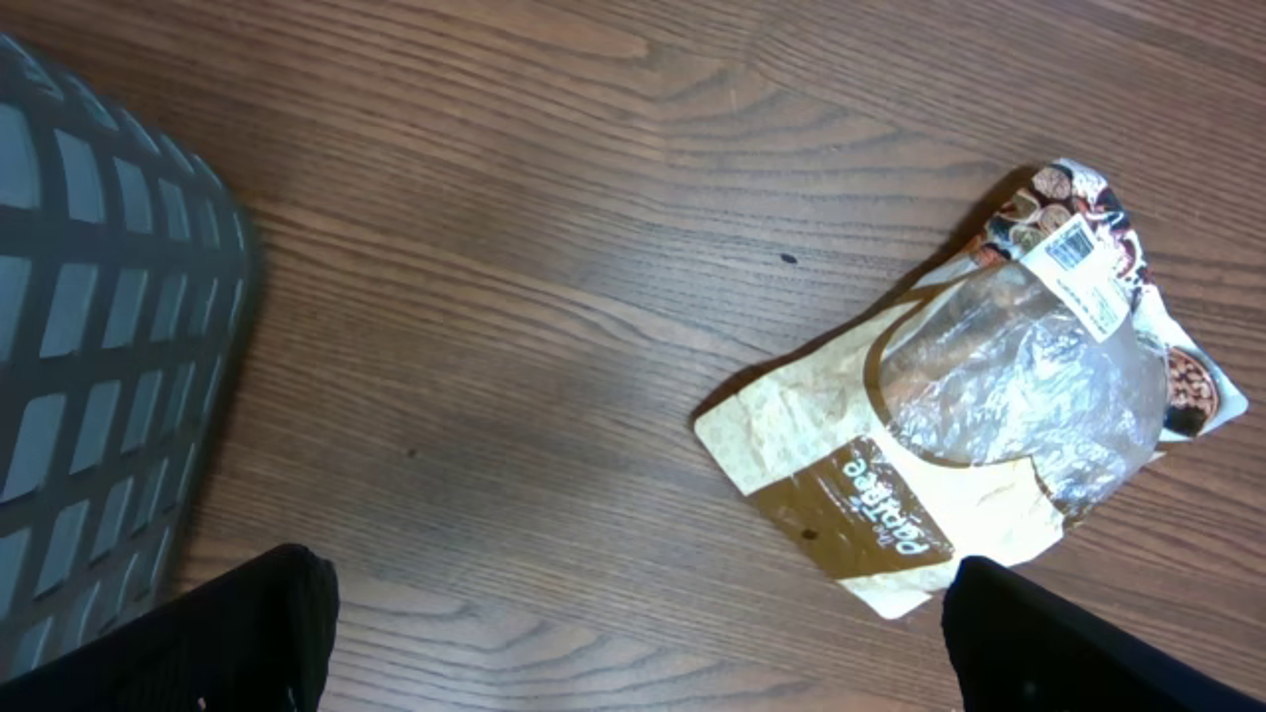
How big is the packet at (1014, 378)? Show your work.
True size ≈ 20.2 cm
Endpoints: (789, 535), (1151, 284)
Size in the image = √((1151 - 789)² + (535 - 284)²) = 441 px
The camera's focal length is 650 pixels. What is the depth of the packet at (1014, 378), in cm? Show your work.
Depth = focal length × true size / size in the image = 650 × 20.2 / 441 = 29.8 cm
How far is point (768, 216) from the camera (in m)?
0.314
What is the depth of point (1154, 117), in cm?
32.9
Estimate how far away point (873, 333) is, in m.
0.305
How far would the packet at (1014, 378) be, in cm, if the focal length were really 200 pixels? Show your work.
Depth = focal length × true size / size in the image = 200 × 20.2 / 441 = 9.2 cm
